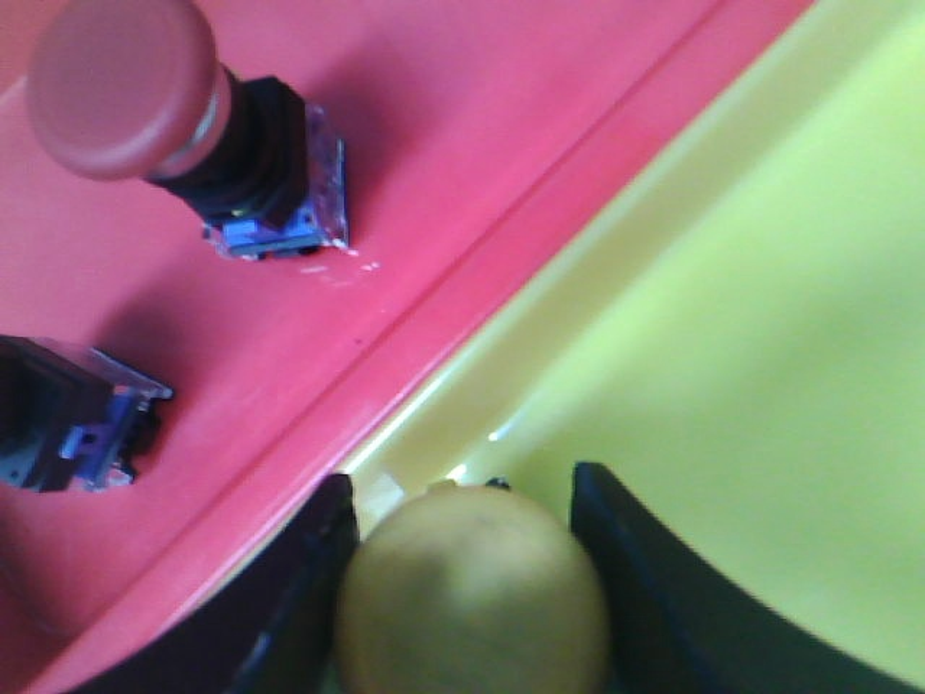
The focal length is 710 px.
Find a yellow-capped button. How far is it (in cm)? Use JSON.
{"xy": [469, 602], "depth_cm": 9.3}
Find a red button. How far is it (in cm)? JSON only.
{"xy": [122, 86], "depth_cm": 12.7}
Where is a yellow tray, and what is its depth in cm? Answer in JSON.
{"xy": [752, 317], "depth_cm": 17.6}
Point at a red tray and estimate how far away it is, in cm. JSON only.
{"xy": [477, 130], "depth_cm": 19.4}
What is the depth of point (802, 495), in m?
0.17
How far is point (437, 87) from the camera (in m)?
0.20
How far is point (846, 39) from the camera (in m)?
0.17
